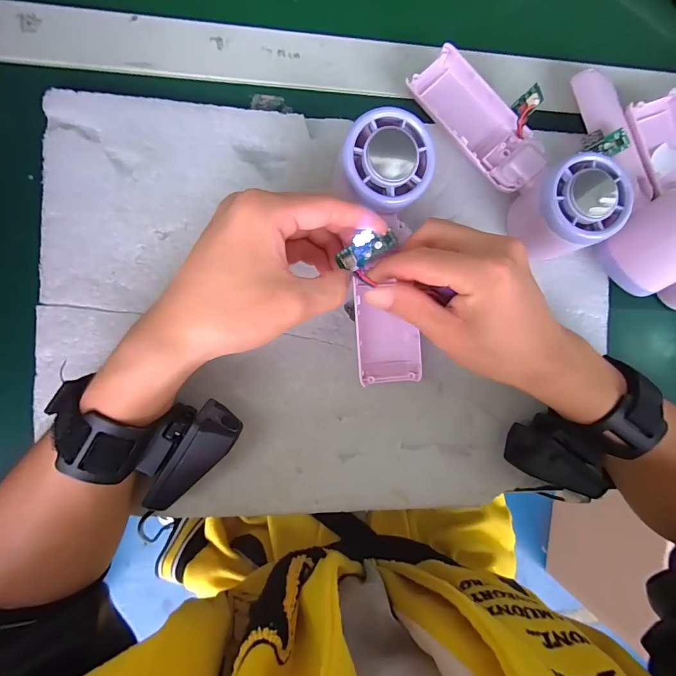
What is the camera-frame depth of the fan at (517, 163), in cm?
25.6
